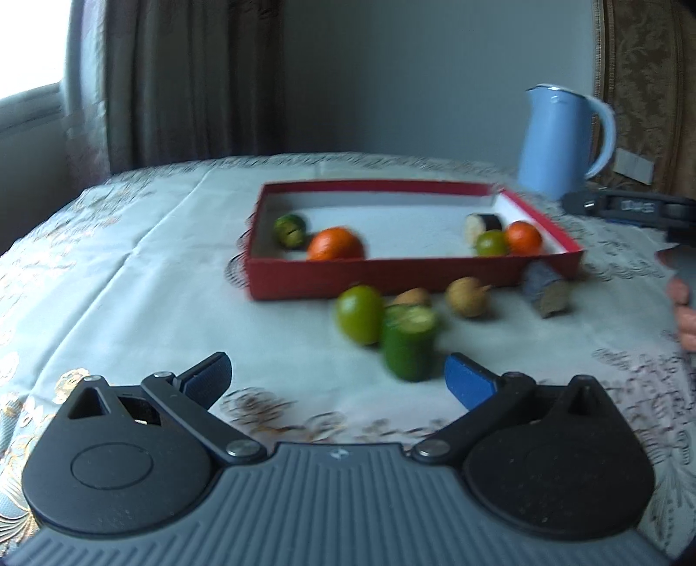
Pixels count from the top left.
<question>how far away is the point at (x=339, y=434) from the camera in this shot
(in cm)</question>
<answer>14.3</answer>
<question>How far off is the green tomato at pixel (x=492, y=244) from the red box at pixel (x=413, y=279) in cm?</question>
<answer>9.7</answer>
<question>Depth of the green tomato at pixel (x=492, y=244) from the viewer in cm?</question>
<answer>27.4</answer>
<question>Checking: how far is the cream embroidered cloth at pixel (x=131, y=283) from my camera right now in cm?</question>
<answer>24.6</answer>
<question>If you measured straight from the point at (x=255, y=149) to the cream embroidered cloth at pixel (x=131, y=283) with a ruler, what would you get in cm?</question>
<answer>111.2</answer>
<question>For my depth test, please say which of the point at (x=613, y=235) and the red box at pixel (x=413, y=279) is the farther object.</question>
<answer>point at (x=613, y=235)</answer>
